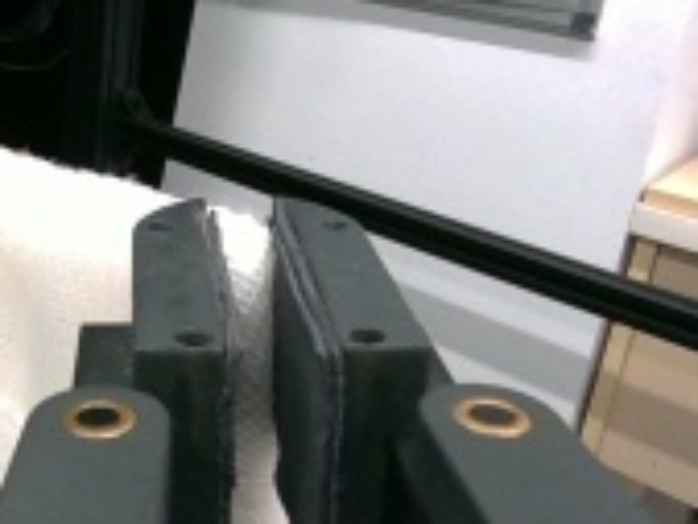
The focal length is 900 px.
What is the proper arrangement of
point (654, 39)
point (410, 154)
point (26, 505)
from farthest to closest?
1. point (410, 154)
2. point (654, 39)
3. point (26, 505)

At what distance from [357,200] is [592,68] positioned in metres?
0.363

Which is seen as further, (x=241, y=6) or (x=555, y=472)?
(x=241, y=6)

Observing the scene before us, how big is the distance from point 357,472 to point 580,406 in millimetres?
1326

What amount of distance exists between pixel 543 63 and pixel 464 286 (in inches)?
13.60

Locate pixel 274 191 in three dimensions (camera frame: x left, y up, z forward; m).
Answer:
(0.099, 0.091, 1.169)

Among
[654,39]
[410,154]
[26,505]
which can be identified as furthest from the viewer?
[410,154]

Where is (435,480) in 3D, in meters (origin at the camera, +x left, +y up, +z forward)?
(-0.006, -0.016, 0.069)

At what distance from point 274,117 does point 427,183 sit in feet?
0.934

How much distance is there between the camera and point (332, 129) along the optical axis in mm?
1428

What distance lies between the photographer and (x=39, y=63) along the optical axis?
1325 mm

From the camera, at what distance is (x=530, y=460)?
6.8 centimetres

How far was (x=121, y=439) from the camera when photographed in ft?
0.215

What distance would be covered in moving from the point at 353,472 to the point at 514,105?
1.235 metres

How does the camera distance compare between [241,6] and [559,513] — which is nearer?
[559,513]

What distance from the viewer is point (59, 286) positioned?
149 mm

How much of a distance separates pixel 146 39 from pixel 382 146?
390mm

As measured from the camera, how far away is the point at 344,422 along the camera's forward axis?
0.081 meters

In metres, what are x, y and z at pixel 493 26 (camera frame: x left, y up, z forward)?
(-0.188, 0.319, 1.264)

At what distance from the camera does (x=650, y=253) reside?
1249 mm

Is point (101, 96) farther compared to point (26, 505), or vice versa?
point (101, 96)

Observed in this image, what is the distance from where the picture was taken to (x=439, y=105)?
52.35 inches

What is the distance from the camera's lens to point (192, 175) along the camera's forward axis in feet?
5.447
